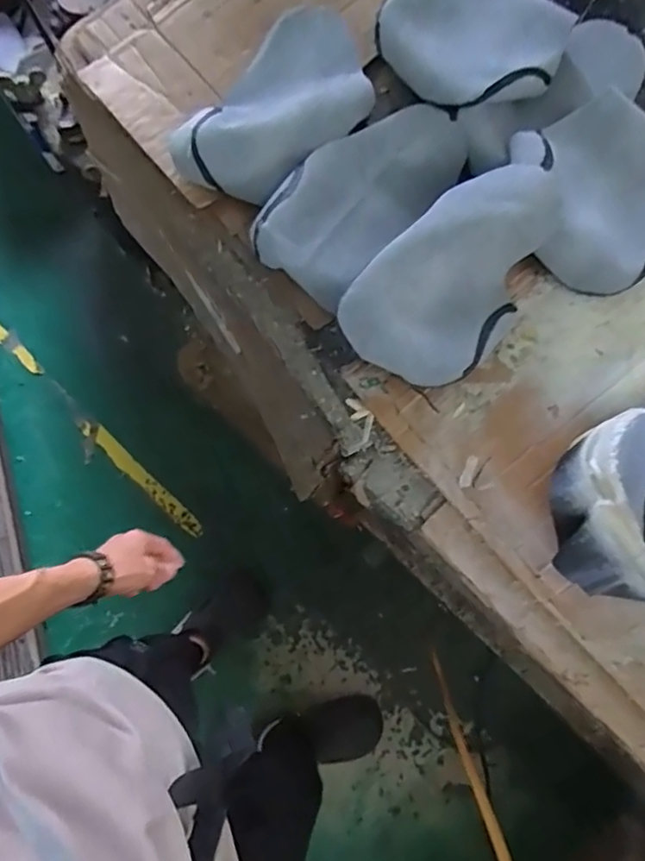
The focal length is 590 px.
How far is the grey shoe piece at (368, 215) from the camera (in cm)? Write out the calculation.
Opposite edges: (438, 109), (285, 273)
Physical size ≈ 26.2 cm
Size in pixels = √((438 − 285)² + (273 − 109)²) = 224 px
Depth = focal length × physical size / size in pixels = 590 × 26.2 / 224 = 69.0 cm
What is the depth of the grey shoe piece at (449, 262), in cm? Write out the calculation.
Opposite edges: (546, 170), (375, 365)
Physical size ≈ 29.3 cm
Size in pixels = √((546 − 375)² + (365 − 170)²) = 259 px
Depth = focal length × physical size / size in pixels = 590 × 29.3 / 259 = 66.7 cm
